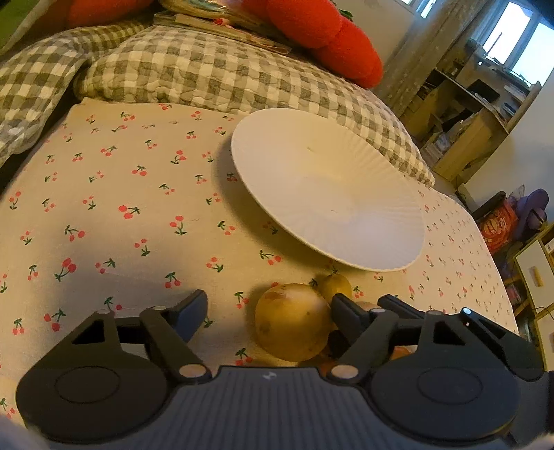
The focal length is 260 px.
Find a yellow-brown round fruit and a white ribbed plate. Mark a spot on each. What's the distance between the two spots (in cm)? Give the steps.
Yellow-brown round fruit: pixel (293, 320), depth ≈ 13.8 cm
White ribbed plate: pixel (346, 222), depth ≈ 24.7 cm
Difference across the image ≈ 8.8 cm
Depth difference = 24.7 - 13.8 = 10.9 cm
Total distance = √(difference across the image² + depth difference²) = √(8.8² + 10.9²) = 14.0 cm
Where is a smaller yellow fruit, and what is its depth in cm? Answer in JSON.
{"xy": [335, 284], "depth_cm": 18.3}
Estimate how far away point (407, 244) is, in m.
0.22
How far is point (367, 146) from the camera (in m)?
0.30
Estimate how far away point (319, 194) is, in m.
0.26
